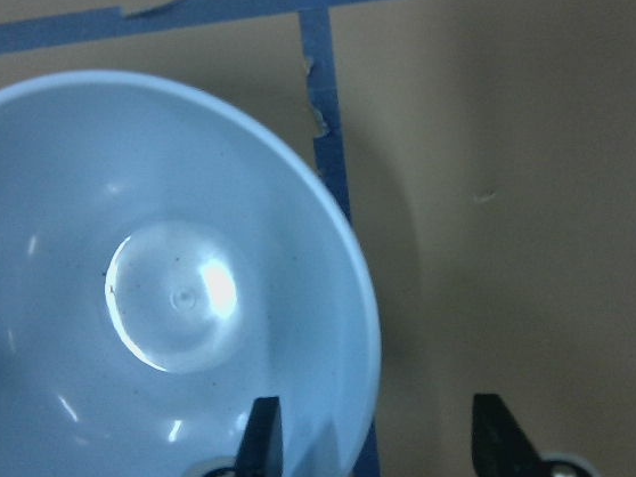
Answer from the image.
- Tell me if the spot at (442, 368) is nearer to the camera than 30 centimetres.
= yes
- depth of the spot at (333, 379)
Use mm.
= 166
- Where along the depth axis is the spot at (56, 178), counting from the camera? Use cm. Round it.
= 17
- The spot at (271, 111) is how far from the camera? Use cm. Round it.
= 18
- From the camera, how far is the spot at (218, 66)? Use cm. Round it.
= 18
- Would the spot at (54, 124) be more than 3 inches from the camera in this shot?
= yes
